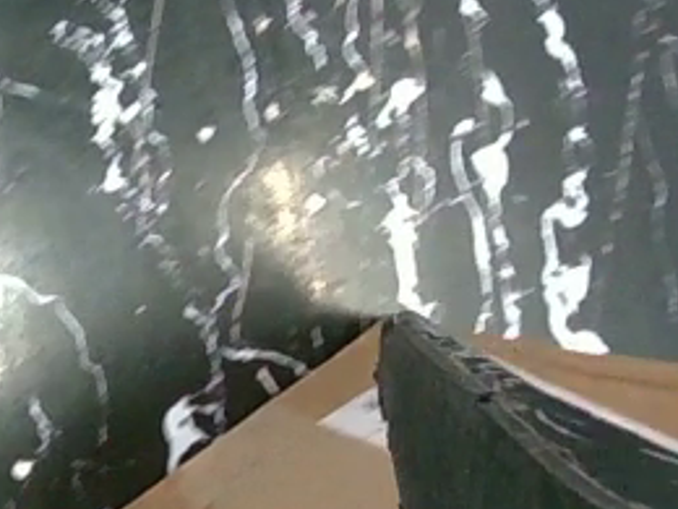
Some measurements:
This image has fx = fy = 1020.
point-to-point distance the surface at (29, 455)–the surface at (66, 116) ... 4.3 inches
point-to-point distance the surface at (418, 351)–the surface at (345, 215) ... 9.7 inches
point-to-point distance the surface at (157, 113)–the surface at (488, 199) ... 5.6 inches
